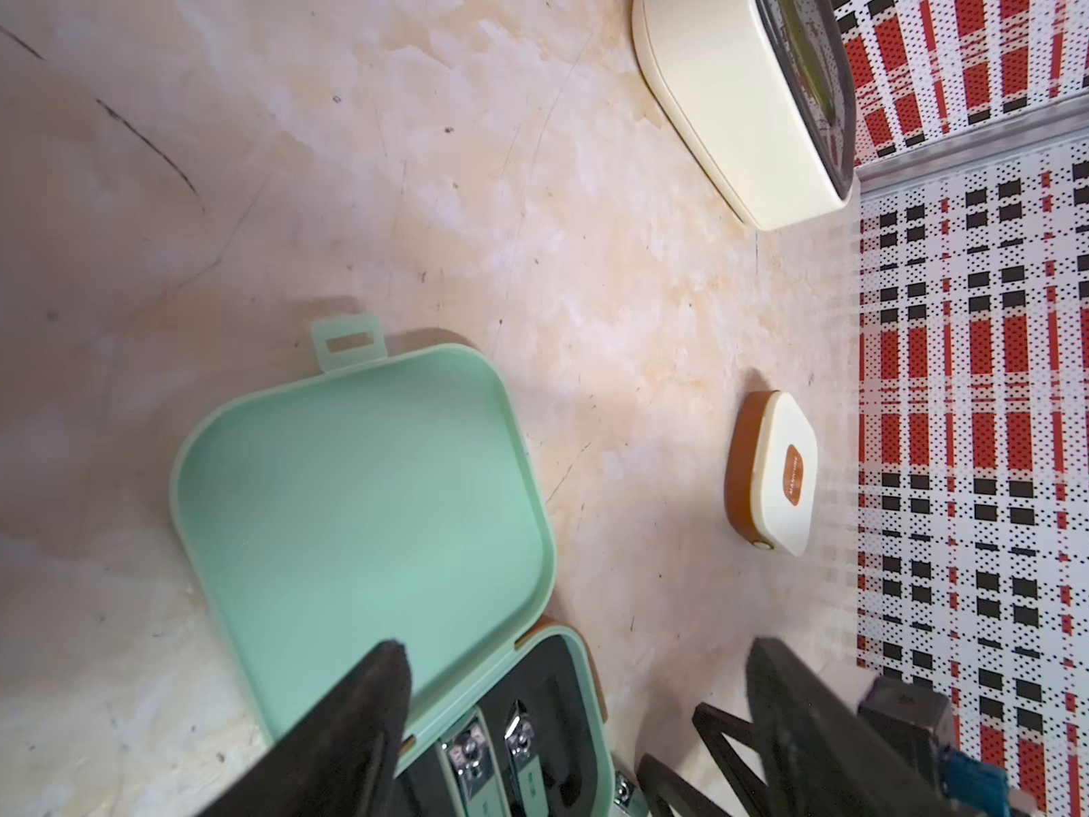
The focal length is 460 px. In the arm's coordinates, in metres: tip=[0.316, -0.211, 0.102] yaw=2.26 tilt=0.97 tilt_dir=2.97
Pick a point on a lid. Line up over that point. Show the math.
Lid: pixel (359, 503)
Where the gripper would land: (389, 586)
Error right in the image: about -0.010 m
Error up in the image: about 0.025 m
Image right, in the arm's axes = (cos(yaw), sin(yaw)) = (cos(2.26), sin(2.26)) = (-0.636, 0.772)
Image up, in the arm's axes = (-sin(yaw), cos(yaw)) = (-0.772, -0.636)
Move = error right * image right + error up * image up = -0.010 * (-0.636, 0.772) + 0.025 * (-0.772, -0.636) = (-0.013, -0.024) m
Target = tip + move = (0.316, -0.211) + (-0.013, -0.024) = (0.303, -0.235) m
Length of the move = sqrt((-0.013)^2 + (-0.024)^2) = 0.027 m
Lined up before moving (within 0.02 m)? 0.027 >= 0.02, so no
